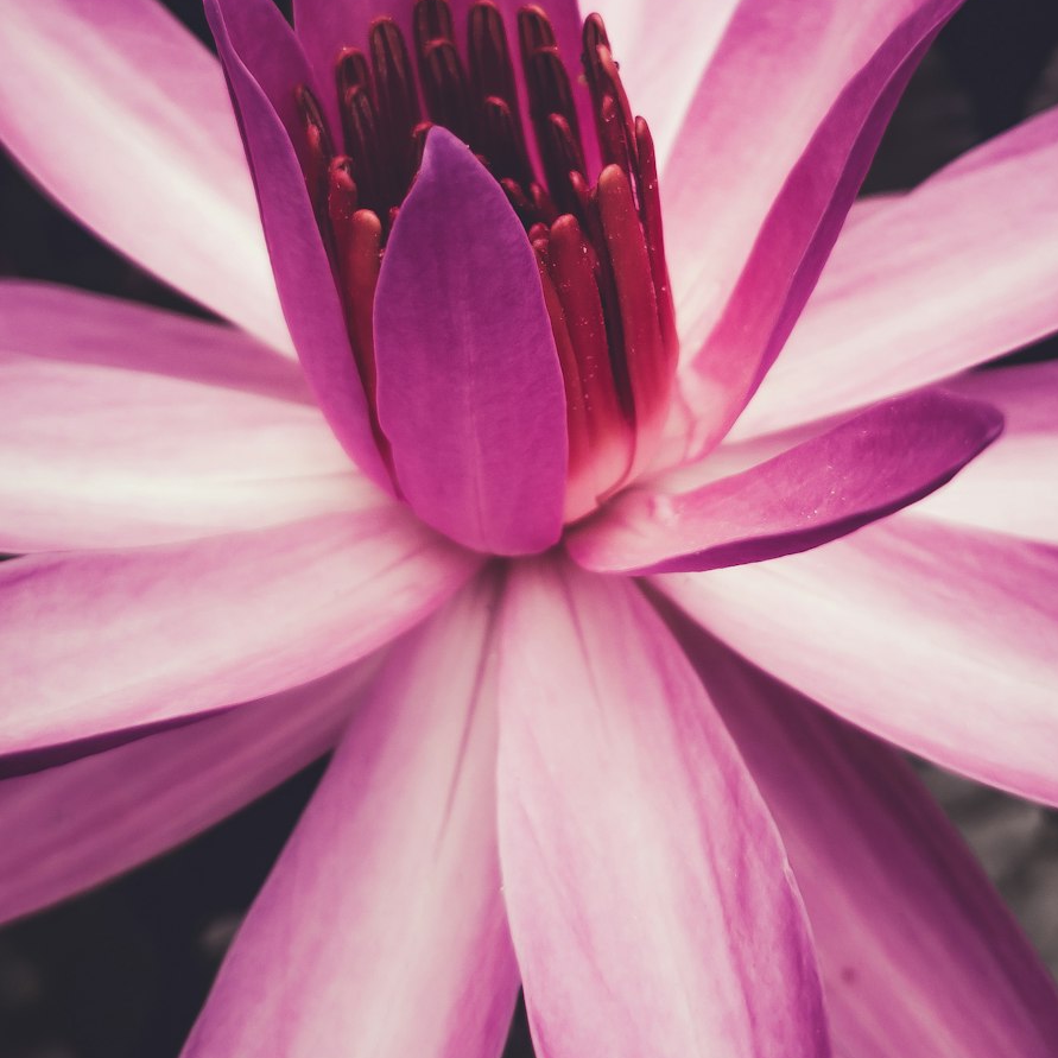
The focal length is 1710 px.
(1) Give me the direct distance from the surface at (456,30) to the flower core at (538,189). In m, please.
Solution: 0.017
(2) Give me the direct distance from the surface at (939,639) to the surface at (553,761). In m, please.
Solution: 0.024
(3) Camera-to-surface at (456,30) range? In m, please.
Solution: 0.124
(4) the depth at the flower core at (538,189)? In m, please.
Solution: 0.114
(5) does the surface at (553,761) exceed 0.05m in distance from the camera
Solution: yes
